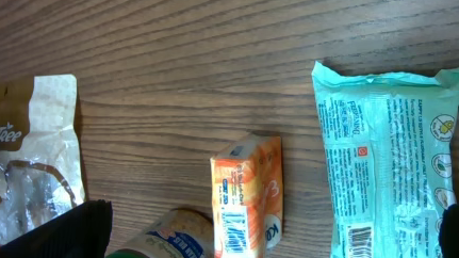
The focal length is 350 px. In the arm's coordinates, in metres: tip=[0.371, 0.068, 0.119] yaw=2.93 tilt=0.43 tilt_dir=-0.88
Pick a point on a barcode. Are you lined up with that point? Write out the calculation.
Barcode: pixel (359, 232)
Going straight down, the gripper lands at: (340, 128)
Offset right in the image ~ 0.013 m
Offset up in the image ~ -0.061 m
Image right, in the arm's axes = (cos(yaw), sin(yaw)) = (cos(2.93), sin(2.93)) = (-0.978, 0.210)
Image up, in the arm's axes = (-sin(yaw), cos(yaw)) = (-0.210, -0.978)
Move = offset right * image right + offset up * image up = 0.013 * (-0.978, 0.210) + (-0.061) * (-0.210, -0.978) = (0.000, 0.062) m
New position = tip + move = (0.371, 0.068) + (0.000, 0.062) = (0.371, 0.130) m
Distance to move = sqrt(0.000**2 + 0.062**2) = 0.062 m
Lined up (within 0.02 m)? 0.062 >= 0.02, so no
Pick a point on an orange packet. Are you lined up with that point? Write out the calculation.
Orange packet: pixel (248, 163)
Going straight down, the gripper lands at: (340, 128)
Offset right in the image ~ -0.045 m
Offset up in the image ~ -0.019 m
Image right, in the arm's axes = (cos(yaw), sin(yaw)) = (cos(2.93), sin(2.93)) = (-0.978, 0.210)
Image up, in the arm's axes = (-sin(yaw), cos(yaw)) = (-0.210, -0.978)
Move = offset right * image right + offset up * image up = -0.045 * (-0.978, 0.210) + (-0.019) * (-0.210, -0.978) = (0.048, 0.009) m
New position = tip + move = (0.371, 0.068) + (0.048, 0.009) = (0.419, 0.077) m
Distance to move = sqrt(0.048**2 + 0.009**2) = 0.049 m
Lined up (within 0.02 m)? 0.049 >= 0.02, so no
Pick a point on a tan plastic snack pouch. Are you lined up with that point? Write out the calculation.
Tan plastic snack pouch: pixel (16, 128)
Going straight down, the gripper lands at: (340, 128)
Offset right in the image ~ -0.281 m
Offset up in the image ~ -0.032 m
Image right, in the arm's axes = (cos(yaw), sin(yaw)) = (cos(2.93), sin(2.93)) = (-0.978, 0.210)
Image up, in the arm's axes = (-sin(yaw), cos(yaw)) = (-0.210, -0.978)
Move = offset right * image right + offset up * image up = -0.281 * (-0.978, 0.210) + (-0.032) * (-0.210, -0.978) = (0.282, -0.028) m
New position = tip + move = (0.371, 0.068) + (0.282, -0.028) = (0.653, 0.040) m
Distance to move = sqrt(0.282**2 + (-0.028)**2) = 0.283 m
Lined up (within 0.02 m)? 0.283 >= 0.02, so no
